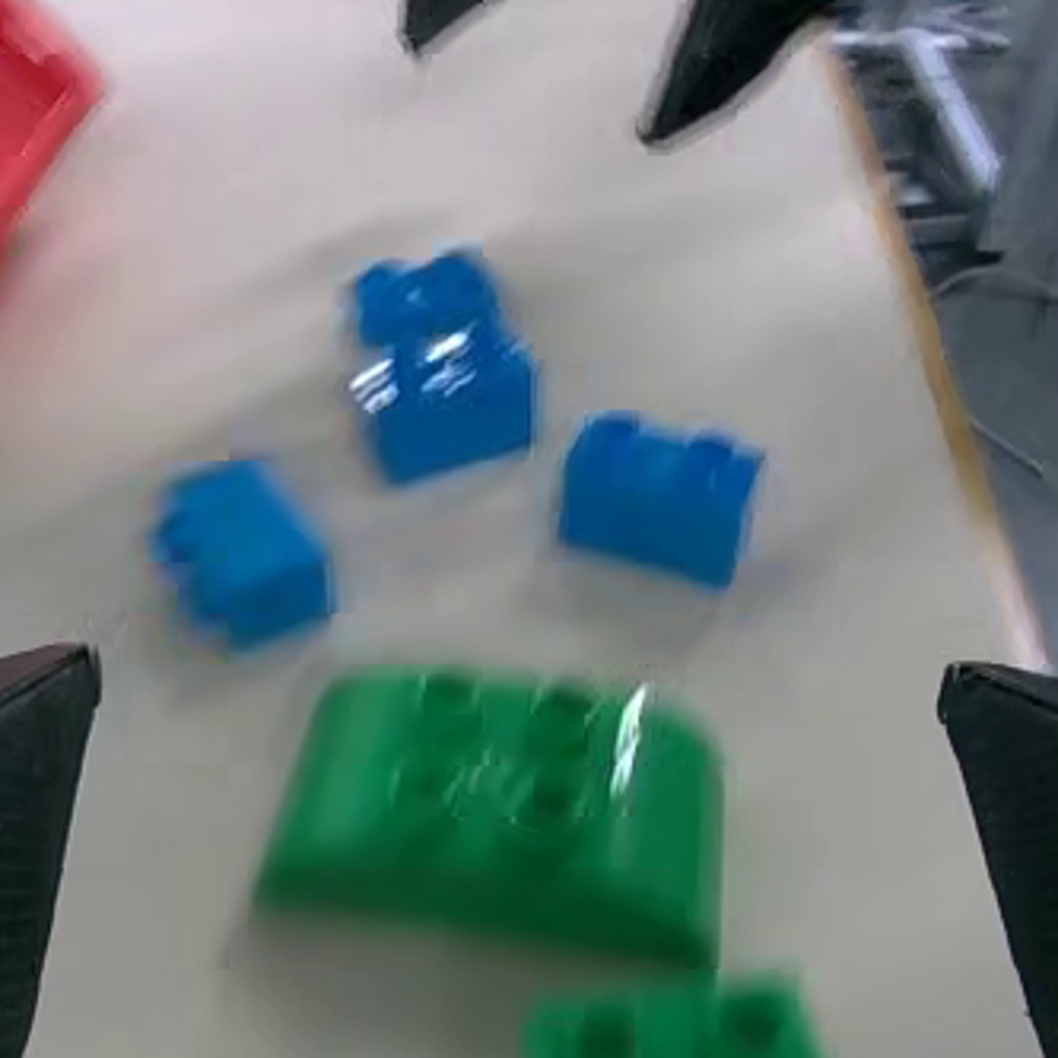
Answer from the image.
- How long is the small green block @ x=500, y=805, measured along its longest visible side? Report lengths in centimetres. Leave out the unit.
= 6.1
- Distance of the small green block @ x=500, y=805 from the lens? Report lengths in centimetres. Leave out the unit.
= 16.8
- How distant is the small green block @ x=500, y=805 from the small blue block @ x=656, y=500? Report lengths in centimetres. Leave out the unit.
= 7.4
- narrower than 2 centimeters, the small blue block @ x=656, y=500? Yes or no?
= no
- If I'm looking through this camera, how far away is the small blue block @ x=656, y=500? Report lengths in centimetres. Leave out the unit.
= 21.8
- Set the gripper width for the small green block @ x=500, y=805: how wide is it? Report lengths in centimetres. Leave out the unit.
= 3.5
